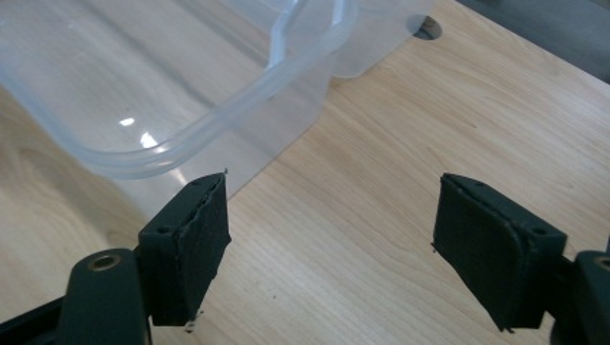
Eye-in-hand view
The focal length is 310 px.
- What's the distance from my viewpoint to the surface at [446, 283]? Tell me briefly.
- Depth: 22.3 cm.
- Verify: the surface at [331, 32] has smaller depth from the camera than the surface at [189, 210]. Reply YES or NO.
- NO
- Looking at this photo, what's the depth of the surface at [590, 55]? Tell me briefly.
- 43.6 cm from the camera.
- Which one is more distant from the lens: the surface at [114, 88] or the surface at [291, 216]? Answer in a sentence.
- The surface at [114, 88] is deeper.
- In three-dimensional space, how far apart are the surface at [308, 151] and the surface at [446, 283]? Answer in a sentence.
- They're about 14.4 cm apart.
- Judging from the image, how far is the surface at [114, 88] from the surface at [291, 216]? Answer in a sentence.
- The distance is about 18.9 cm.
